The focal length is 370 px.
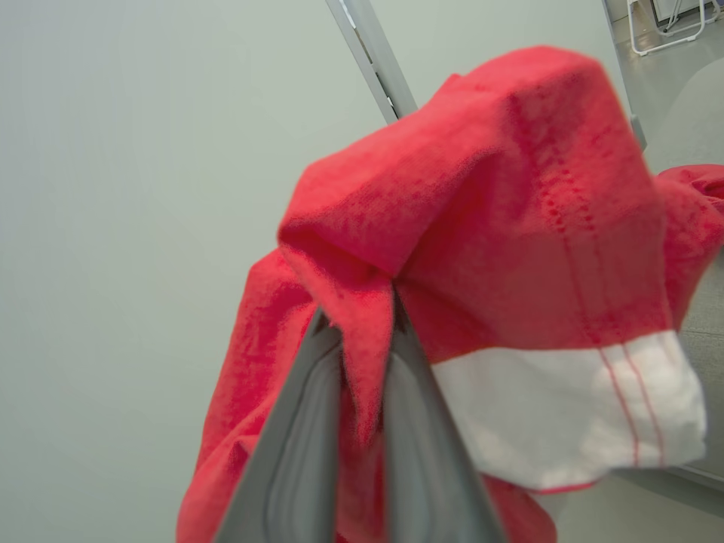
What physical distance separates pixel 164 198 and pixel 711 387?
67.8 centimetres

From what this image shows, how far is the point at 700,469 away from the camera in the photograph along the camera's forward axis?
45.6 cm

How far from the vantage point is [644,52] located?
2.38 m

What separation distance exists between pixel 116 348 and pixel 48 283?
10.5 centimetres

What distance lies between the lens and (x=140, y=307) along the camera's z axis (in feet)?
1.47

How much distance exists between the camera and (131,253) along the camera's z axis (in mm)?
438

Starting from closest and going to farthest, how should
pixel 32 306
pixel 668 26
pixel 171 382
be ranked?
pixel 32 306
pixel 171 382
pixel 668 26

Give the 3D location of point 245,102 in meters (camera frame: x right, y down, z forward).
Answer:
(-0.163, -0.237, 0.515)

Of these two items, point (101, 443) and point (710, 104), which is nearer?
point (101, 443)

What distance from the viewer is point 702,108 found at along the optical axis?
72.9cm

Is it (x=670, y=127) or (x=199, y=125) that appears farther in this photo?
(x=670, y=127)

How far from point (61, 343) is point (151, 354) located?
0.10 meters

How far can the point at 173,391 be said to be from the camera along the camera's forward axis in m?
0.47

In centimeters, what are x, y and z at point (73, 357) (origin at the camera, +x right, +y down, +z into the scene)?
(-33.7, 10.1, 40.5)

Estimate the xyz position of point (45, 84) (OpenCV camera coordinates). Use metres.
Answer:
(-0.336, -0.201, 0.371)

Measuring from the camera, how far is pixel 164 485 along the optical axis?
0.47 meters

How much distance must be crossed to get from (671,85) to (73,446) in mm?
2770

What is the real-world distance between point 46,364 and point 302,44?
54.7 centimetres

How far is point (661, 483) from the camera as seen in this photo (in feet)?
1.86

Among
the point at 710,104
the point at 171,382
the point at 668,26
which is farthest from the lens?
the point at 668,26

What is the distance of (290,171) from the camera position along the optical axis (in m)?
0.56

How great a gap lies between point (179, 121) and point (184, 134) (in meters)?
0.02

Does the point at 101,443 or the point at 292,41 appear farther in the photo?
the point at 292,41
